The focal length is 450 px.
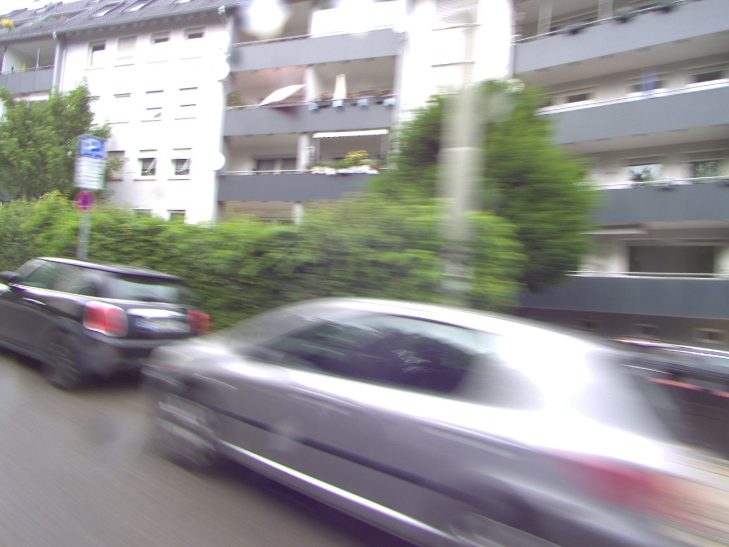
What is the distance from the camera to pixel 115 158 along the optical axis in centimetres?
2021

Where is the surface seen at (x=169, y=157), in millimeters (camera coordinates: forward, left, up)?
(21239, 8994, 5173)

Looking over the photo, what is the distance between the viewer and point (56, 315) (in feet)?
17.3

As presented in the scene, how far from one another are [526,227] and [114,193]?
20.2m

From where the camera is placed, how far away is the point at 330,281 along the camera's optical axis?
8104 mm

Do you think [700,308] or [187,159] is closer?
[700,308]

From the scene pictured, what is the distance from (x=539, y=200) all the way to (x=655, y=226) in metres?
7.35

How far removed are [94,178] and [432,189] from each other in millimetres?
7122

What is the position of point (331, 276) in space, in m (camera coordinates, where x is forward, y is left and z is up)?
(8.15, 0.59, -0.07)

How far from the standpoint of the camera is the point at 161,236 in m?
10.9

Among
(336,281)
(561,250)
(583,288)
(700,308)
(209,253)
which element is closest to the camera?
(336,281)

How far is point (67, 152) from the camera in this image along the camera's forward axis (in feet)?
64.6

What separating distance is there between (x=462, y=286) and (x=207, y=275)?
6115 millimetres

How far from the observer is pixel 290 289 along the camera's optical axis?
9.01 meters

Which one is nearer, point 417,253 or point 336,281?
point 417,253

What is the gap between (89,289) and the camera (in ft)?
18.9

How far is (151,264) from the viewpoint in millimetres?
11210

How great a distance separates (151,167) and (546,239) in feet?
62.1

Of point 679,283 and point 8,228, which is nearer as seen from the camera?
point 679,283

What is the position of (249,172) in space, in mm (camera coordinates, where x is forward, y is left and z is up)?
(21210, 5326, 4512)

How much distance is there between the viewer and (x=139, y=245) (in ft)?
37.4

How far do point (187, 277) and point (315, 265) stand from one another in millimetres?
3849

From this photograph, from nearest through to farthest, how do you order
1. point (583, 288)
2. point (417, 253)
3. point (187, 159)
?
point (417, 253), point (583, 288), point (187, 159)
